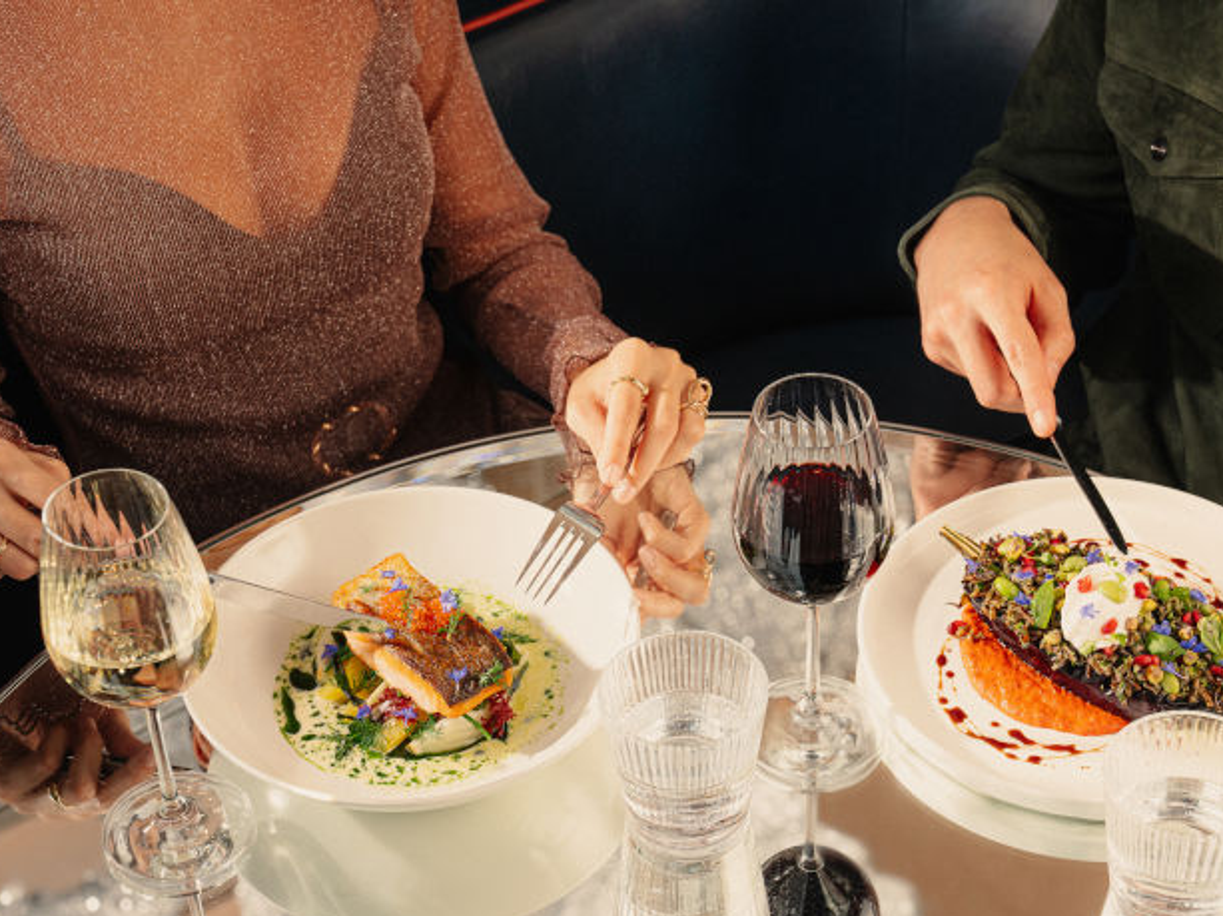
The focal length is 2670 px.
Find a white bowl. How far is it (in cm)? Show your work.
Location: (447, 561)
Edge pixels: (192, 689), (627, 585)
Size in the image = √((627 − 192)² + (689 − 585)²) = 447 px
Physical size ≈ 25.4 cm
Distance = focal length × physical size ÷ size in the image = 2670 × 25.4 ÷ 447 = 151.7 cm
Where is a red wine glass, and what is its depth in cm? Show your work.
Location: (813, 559)
Edge pixels: (809, 376), (816, 787)
Size in the image = √((816 − 809)² + (787 − 376)²) = 411 px
Physical size ≈ 20.8 cm
Distance = focal length × physical size ÷ size in the image = 2670 × 20.8 ÷ 411 = 135.1 cm
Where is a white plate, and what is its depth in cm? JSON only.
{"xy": [1152, 529], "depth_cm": 155.7}
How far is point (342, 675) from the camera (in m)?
1.458
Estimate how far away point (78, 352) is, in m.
1.670
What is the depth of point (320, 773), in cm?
141.2
